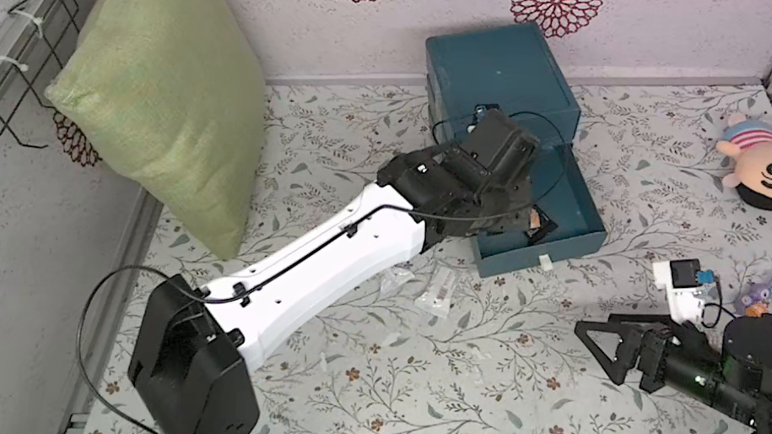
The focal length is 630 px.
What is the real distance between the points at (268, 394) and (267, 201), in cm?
32.4
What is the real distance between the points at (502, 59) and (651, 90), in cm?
42.2
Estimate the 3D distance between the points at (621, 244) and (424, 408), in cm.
40.2
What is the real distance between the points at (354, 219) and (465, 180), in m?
0.13
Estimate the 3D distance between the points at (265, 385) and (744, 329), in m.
0.62
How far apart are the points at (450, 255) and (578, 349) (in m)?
0.24
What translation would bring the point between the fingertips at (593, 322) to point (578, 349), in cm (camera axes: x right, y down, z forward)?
0.9, 7.8, 13.4
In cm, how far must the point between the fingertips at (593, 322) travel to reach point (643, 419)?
18.5
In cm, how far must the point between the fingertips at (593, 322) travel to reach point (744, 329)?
19.6
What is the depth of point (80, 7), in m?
0.88
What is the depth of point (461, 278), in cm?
96.4
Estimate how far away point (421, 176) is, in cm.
56.5
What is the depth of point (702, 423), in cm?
84.1
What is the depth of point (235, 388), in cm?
44.6
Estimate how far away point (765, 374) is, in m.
0.59
